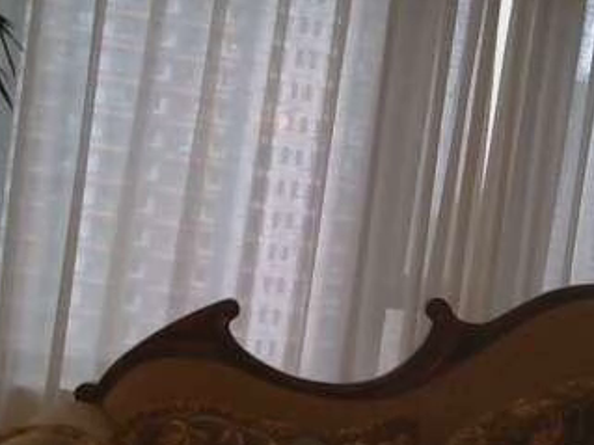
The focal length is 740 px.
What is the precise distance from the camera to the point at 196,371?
182.7 centimetres

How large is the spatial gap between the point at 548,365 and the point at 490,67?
117.1cm

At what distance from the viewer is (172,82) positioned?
247.8cm

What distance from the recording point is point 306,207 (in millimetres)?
2496

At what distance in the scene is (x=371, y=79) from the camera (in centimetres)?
253.2

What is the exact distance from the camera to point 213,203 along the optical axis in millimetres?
2473

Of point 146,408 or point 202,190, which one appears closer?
point 146,408

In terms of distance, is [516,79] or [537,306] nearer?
[537,306]

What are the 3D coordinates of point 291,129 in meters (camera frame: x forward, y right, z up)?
(2.502, -0.014, 0.306)

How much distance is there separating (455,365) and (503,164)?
0.936 meters

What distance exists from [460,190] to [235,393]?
3.839ft

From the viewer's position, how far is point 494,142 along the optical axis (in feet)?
8.448

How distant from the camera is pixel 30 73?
2455mm

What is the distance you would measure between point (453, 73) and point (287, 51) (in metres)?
0.573

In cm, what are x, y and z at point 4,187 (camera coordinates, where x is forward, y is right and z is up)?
(243.9, -92.6, 10.7)

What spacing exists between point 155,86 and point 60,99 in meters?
0.301

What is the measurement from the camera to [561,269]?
2.573 metres

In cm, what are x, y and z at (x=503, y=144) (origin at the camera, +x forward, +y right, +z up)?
(257.8, 73.1, 27.5)

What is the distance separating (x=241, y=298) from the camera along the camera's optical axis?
2458mm

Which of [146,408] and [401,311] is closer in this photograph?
[146,408]

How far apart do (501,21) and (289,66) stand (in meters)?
0.768
